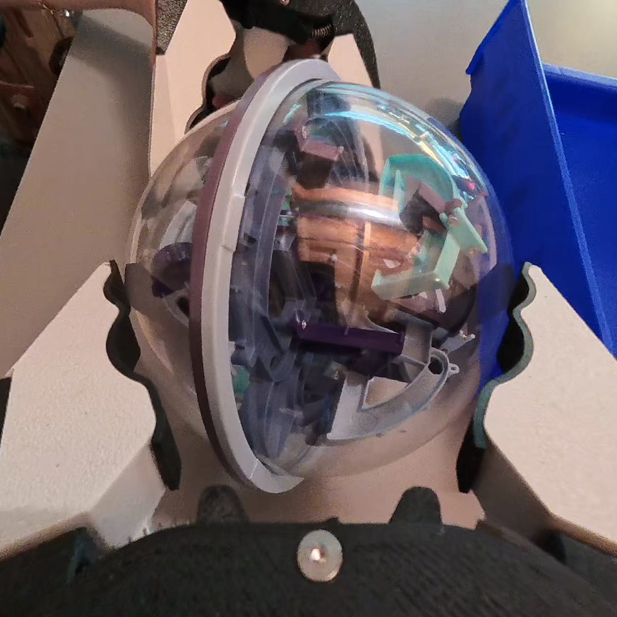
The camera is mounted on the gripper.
1. what's the gap in depth from the maze ball located at 322,272 to the surface at 86,191
(Unit: centimeters) Digits only.
14.7
2. i need the depth for the surface at 200,82
(Unit: centimeters) Digits only.
17.3
3. What is the distance between the camera and the surface at 321,507 in centimeters? Digits only.
22.0
4. whether the surface at 153,229 is farther from the viewer than the surface at 366,551
Yes or no?
Yes.
5. I'd like to know the distance between the surface at 383,505 and the maze ball located at 322,272. (Unit: centimeters) Digits only.
17.2
6. Please verify whether the lens is less than 14 centimeters from the surface at 123,532. Yes or no?
Yes.
7. What depth would a depth sensor at the camera report for the surface at 383,505 in centimeters? Digits only.
22.5
8. From the surface at 123,532, how far is the surface at 200,82 in centimeters? Digits only.
17.7
